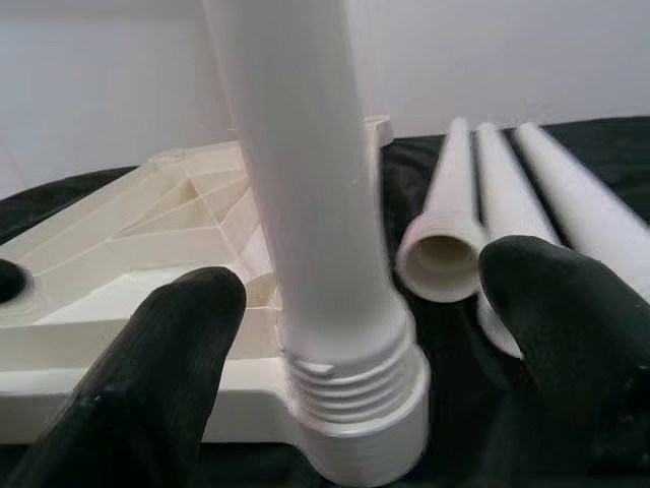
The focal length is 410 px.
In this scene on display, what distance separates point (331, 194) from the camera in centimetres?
11.7

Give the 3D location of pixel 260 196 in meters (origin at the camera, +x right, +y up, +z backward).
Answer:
(-0.020, 0.013, -0.123)

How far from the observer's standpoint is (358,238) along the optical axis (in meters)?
0.126

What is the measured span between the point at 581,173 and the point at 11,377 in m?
0.411

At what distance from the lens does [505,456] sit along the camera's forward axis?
0.161 meters

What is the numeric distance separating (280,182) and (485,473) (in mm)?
135

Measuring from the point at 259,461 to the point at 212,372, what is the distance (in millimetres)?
122

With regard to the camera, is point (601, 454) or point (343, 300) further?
point (343, 300)

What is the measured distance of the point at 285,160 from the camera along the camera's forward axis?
0.112 m

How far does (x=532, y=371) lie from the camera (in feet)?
0.271

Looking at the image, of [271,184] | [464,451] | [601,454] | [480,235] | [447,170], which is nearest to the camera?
[601,454]

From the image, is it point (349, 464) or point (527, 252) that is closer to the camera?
point (527, 252)

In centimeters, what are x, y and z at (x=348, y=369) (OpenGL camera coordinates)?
(0.7, -4.3, -13.5)

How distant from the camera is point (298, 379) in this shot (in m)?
0.145

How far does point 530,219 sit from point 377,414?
0.599ft

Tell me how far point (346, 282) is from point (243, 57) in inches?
2.77

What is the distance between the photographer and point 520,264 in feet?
0.285

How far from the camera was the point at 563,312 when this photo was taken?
0.234 ft

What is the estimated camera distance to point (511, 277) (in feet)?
0.295

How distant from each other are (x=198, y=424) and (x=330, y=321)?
2.53 inches

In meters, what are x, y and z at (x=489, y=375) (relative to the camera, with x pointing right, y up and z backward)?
(0.079, -0.066, -0.197)

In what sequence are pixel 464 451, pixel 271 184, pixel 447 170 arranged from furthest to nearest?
pixel 447 170
pixel 464 451
pixel 271 184

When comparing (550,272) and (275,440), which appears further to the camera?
(275,440)
